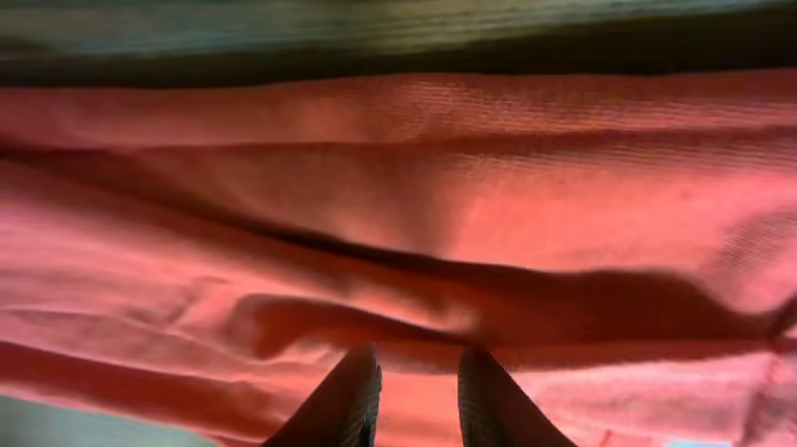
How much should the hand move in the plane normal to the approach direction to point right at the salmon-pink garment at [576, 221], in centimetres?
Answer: You'd move 3.4 centimetres right and 3.1 centimetres up.
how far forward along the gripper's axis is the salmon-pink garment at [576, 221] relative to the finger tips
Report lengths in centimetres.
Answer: Estimated 1.0 centimetres.
